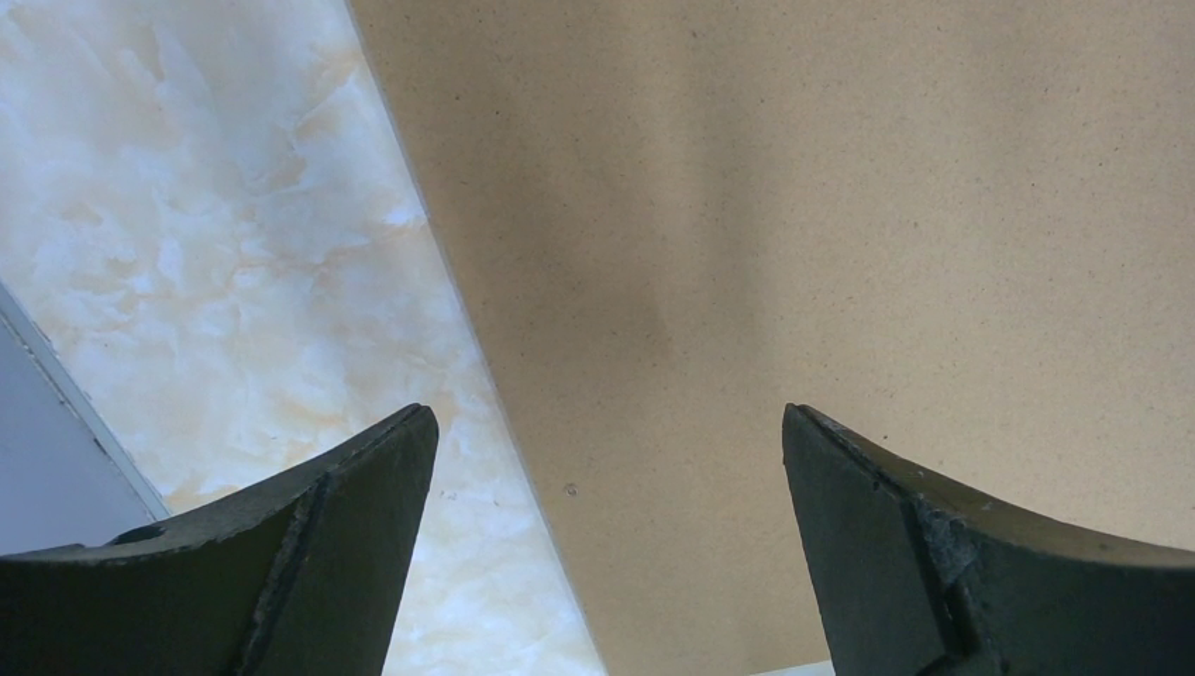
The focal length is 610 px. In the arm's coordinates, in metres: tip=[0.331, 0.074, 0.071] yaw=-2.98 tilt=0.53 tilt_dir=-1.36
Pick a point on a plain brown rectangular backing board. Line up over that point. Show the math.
Plain brown rectangular backing board: pixel (832, 204)
Going straight down, the gripper lands at: (612, 342)
Error right in the picture ≈ 0.066 m
Error up in the picture ≈ 0.045 m
Picture right, in the arm's axes = (cos(yaw), sin(yaw)) = (cos(-2.98), sin(-2.98)) = (-0.987, -0.161)
Picture up, in the arm's axes = (-sin(yaw), cos(yaw)) = (0.161, -0.987)
Move = error right × picture right + error up × picture up = 0.066 × (-0.987, -0.161) + 0.045 × (0.161, -0.987) = (-0.058, -0.055) m
Goal = tip + move = (0.331, 0.074) + (-0.058, -0.055) = (0.273, 0.019) m
Length of the move = √((-0.058)² + (-0.055)²) = 0.080 m
Lined up before moving (within 0.02 m)? 0.080 ≥ 0.02, so no
